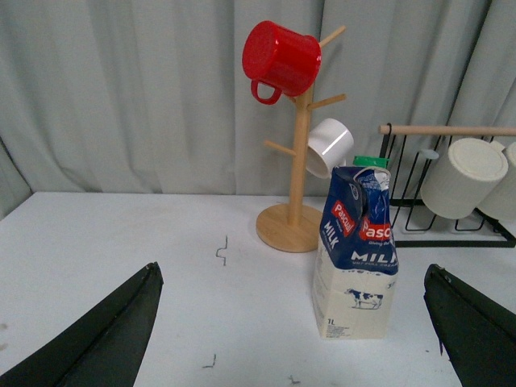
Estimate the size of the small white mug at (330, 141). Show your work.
Actual size ~ 9.1 cm
Edges: (315, 176), (339, 121)
Size in pixels = sqrt((339 - 315)**2 + (176 - 121)**2) = 60 px
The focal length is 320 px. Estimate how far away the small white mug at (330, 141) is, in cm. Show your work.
Depth = focal length * actual size / size in pixels = 320 * 9.1 / 60 = 48.5 cm
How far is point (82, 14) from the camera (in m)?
0.43
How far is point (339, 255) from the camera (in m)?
0.31
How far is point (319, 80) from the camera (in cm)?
48.4
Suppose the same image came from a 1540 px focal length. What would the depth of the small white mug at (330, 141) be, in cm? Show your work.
Depth = focal length * actual size / size in pixels = 1540 * 9.1 / 60 = 233.6 cm
